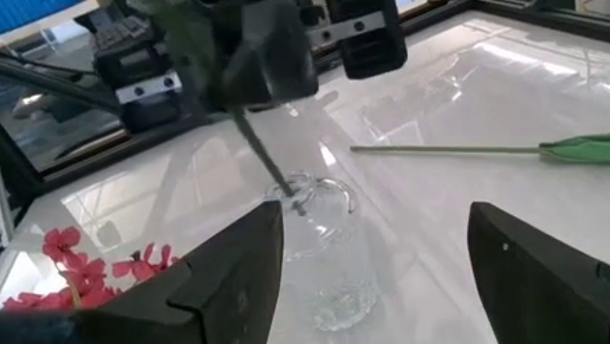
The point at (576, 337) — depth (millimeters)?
about 64 mm
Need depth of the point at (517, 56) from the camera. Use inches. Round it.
about 20 in
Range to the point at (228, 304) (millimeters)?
about 69 mm
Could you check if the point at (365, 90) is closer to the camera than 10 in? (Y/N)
N
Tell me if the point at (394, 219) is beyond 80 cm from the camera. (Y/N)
N
